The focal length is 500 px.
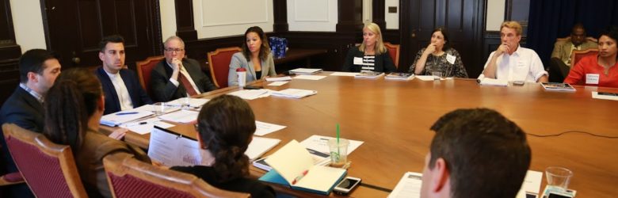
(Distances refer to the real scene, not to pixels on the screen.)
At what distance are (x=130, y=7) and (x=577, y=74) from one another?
4015mm

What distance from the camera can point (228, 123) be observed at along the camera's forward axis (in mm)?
1492

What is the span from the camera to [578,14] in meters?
5.82

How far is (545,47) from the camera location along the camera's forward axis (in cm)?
603

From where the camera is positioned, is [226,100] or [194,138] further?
[194,138]

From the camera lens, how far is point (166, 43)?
3736mm

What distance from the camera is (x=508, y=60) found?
3906 millimetres

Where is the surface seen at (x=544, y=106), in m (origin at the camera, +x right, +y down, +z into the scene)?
(1.32, 0.04, 2.81)

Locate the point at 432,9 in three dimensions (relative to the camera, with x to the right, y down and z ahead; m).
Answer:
(1.63, -1.18, 6.59)

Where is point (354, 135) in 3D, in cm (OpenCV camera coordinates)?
(21, 17, 232)

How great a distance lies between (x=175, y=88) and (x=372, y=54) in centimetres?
186

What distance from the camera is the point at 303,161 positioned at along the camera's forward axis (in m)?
1.79

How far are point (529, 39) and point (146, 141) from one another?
204 inches

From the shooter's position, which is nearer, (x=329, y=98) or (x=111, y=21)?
(x=329, y=98)

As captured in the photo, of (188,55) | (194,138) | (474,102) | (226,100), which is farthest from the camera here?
(188,55)

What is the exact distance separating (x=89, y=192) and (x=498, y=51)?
311 centimetres

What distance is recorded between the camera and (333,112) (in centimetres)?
279

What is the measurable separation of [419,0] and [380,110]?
420 cm

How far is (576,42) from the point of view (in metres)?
5.60

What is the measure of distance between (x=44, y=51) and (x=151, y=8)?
8.26 ft

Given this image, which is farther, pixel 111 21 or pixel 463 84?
pixel 111 21

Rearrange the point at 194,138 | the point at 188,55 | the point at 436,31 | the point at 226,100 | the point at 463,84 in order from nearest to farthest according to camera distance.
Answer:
the point at 226,100 < the point at 194,138 < the point at 463,84 < the point at 436,31 < the point at 188,55

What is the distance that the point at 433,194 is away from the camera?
1.05 m
